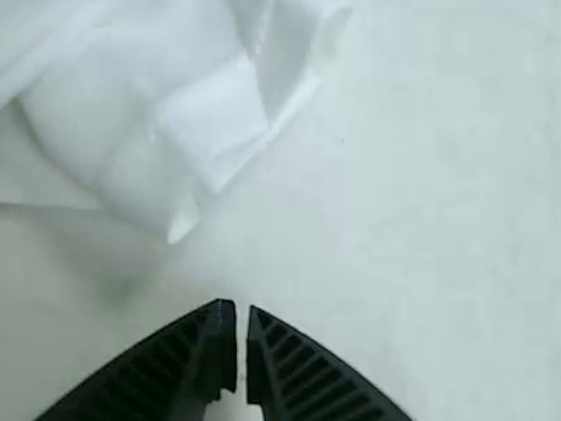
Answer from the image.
Q: distance between point column 13, row 406 and point column 400, row 207? I need it in centimetres.
9.8

Not the pixel distance, the real one: how far is point column 453, row 243 from point column 45, row 304? I need it in centimetres.
9.3

How far is point column 274, row 204 away from point column 451, row 349? I need it in centimetres.
5.1

How far is point column 45, row 304 from where the picture was taken? I need it in centimetres.
14.0

distance camera point column 274, row 204
I need it in centimetres.
14.3

Tell me the distance from the viewpoint to point column 400, row 207. I need it in centimetres.
14.4

Estimate depth: point column 453, row 243. I need it in centimetres.
14.3

